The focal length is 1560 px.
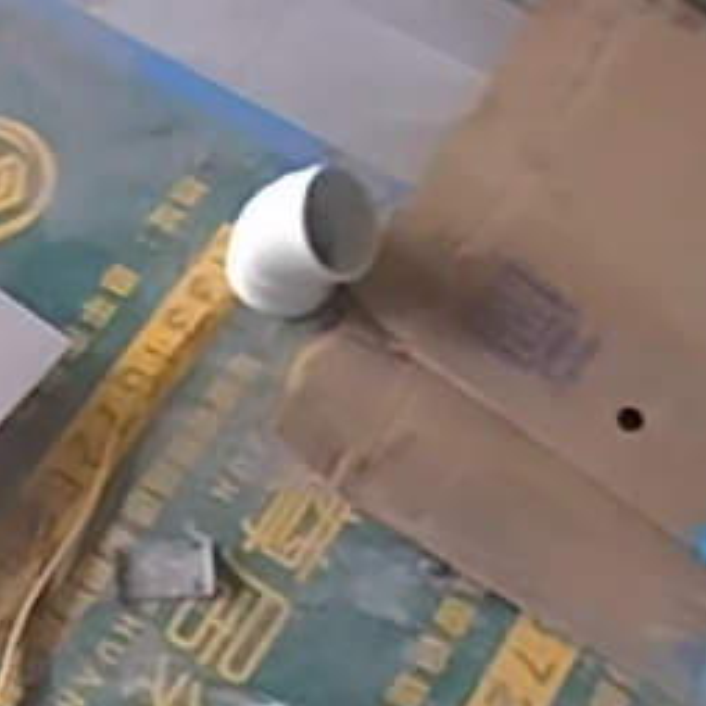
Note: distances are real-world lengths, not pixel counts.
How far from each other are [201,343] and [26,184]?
0.266m

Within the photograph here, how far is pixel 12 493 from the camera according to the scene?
1.509 m

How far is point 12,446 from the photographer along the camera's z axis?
1543 millimetres

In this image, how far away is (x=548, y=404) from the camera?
1619 mm

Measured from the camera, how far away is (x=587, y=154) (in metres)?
1.635

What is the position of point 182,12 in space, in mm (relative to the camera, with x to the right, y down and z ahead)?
(-201, -397, 1846)

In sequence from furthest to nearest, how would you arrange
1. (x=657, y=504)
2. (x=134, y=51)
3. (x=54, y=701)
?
(x=134, y=51)
(x=657, y=504)
(x=54, y=701)

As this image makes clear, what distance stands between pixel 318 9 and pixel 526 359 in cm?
50.3

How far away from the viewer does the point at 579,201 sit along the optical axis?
163.8 centimetres

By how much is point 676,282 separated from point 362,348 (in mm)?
323

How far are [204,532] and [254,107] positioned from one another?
514mm

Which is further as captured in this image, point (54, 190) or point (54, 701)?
point (54, 190)

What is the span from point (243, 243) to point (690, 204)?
0.457m

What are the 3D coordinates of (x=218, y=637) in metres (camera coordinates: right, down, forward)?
(-0.129, 0.274, 1.480)

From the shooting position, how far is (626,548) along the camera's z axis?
157.4 centimetres

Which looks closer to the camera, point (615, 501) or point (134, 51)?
point (615, 501)

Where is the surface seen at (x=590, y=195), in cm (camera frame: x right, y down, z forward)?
(24.0, -15.8, 163.6)

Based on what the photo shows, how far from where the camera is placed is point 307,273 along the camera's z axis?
1.647 metres

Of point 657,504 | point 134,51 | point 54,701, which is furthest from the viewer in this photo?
point 134,51

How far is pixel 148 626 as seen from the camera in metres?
1.467

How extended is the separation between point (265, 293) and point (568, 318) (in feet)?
1.033

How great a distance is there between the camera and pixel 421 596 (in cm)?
152.3

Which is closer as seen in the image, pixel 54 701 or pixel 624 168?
pixel 54 701
